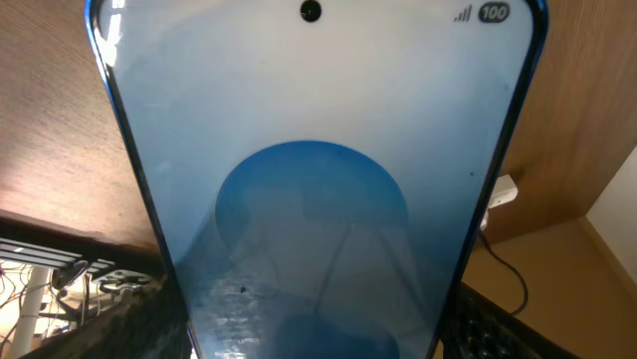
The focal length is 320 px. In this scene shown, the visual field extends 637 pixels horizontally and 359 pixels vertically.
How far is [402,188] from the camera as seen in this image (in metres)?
0.070

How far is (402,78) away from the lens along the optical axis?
60 millimetres

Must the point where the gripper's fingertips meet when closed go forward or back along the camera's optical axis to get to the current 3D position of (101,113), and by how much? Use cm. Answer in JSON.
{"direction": "forward", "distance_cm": 16.4}

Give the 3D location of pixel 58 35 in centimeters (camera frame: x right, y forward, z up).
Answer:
(-16.6, 20.3, 9.2)

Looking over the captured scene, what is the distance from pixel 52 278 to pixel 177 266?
48.4cm

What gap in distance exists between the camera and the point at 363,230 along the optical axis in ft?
0.248

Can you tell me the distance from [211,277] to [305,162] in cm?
4.1

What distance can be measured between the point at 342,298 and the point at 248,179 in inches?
1.60

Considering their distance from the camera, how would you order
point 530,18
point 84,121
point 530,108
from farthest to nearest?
point 530,108, point 84,121, point 530,18

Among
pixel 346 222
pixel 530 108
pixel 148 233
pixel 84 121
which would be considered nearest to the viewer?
pixel 346 222

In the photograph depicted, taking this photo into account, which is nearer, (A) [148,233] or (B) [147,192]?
(B) [147,192]

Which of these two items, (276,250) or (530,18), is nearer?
(530,18)

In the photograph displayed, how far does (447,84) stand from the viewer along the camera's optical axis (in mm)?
60

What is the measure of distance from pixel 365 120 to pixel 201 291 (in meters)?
0.062

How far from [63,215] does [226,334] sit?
0.382 m

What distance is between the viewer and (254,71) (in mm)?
60

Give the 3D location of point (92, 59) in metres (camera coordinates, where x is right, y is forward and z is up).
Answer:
(-0.157, 0.220, 0.083)

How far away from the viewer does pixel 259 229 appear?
0.076 metres

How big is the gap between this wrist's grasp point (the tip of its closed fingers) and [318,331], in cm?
1.0

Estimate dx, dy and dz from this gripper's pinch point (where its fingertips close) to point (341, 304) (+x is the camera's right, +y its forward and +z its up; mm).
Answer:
(7, -9, 1)

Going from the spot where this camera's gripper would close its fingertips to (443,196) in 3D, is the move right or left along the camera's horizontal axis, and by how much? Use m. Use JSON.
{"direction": "right", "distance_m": 0.028}

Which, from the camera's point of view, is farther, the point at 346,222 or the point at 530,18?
the point at 346,222

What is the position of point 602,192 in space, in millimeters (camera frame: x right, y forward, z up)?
(587, 662, -26)

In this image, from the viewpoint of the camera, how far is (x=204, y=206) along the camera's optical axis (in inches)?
2.90

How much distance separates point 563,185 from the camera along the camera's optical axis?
58.5 cm

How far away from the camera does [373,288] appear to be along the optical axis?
83 millimetres
